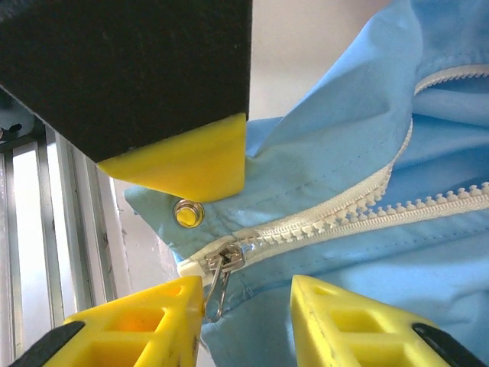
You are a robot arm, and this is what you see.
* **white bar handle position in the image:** white bar handle not found
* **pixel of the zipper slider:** x=223, y=263
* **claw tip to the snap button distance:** 3.1 centimetres
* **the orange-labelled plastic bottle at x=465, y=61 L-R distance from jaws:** not in view
